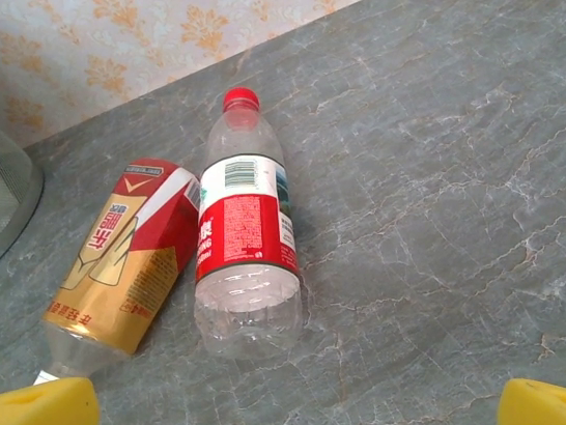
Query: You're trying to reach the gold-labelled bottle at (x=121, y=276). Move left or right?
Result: left
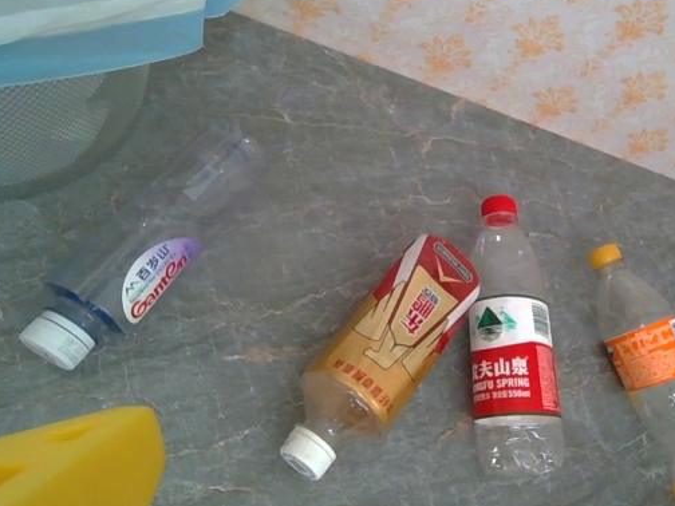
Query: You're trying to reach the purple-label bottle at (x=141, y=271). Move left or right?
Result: left
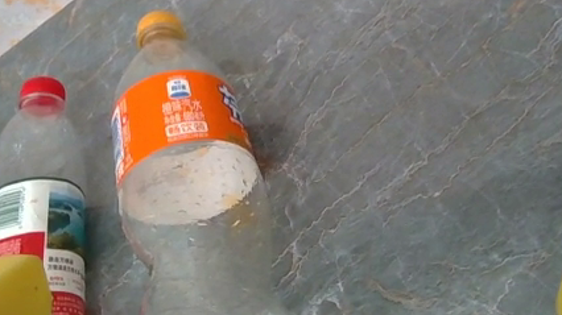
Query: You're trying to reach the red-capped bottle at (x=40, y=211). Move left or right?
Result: left
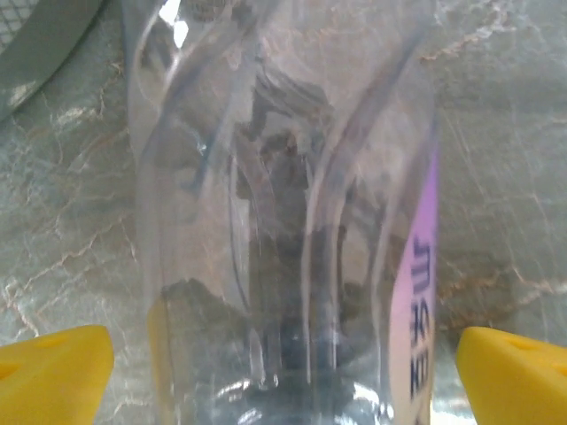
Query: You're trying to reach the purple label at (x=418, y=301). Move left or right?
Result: right
